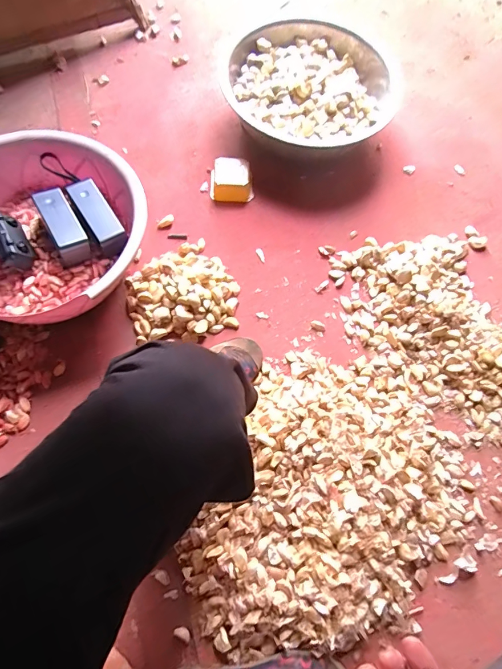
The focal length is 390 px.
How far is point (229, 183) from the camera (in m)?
0.799
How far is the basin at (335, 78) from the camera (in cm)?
90.5
